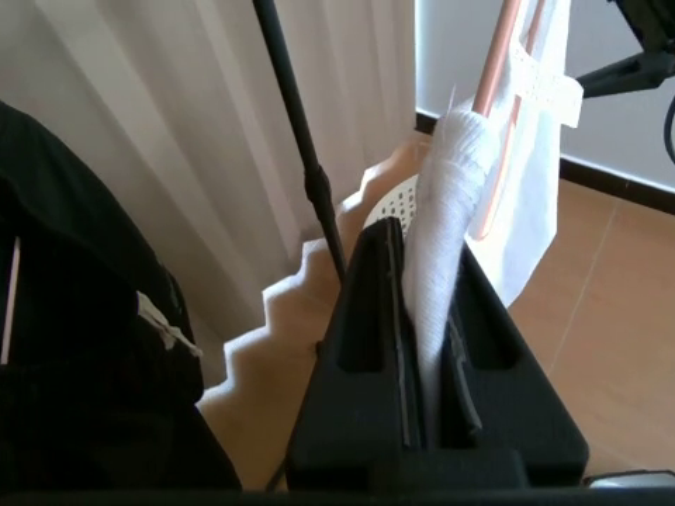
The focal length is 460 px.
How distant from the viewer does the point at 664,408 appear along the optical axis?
1.02m

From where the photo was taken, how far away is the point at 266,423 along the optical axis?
3.944ft

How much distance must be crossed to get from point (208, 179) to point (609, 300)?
1.09m

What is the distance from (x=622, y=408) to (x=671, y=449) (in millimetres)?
126

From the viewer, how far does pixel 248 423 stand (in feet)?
3.98

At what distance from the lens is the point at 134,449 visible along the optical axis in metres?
0.34

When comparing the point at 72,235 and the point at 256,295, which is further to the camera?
the point at 256,295

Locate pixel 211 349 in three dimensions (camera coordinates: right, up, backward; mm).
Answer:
(-330, -256, -1241)

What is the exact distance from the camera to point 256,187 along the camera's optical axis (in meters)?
1.04

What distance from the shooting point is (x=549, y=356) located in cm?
116.0

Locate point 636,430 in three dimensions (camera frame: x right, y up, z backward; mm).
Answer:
(708, -422, -1011)

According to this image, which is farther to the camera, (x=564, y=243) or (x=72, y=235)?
(x=564, y=243)

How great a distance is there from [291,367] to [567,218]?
97.5cm

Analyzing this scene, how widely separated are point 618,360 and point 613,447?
0.22 m

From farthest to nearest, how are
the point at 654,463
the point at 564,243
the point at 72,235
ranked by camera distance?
the point at 564,243
the point at 654,463
the point at 72,235

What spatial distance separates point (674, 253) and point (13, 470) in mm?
1536

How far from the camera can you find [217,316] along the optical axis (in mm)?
1184

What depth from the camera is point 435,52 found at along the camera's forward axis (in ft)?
4.55

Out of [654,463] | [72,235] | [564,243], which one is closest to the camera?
[72,235]

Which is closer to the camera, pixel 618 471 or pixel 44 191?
pixel 44 191

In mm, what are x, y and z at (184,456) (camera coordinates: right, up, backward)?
(-140, -188, -431)

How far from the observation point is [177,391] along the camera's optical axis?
1.554ft

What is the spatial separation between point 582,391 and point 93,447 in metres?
1.12
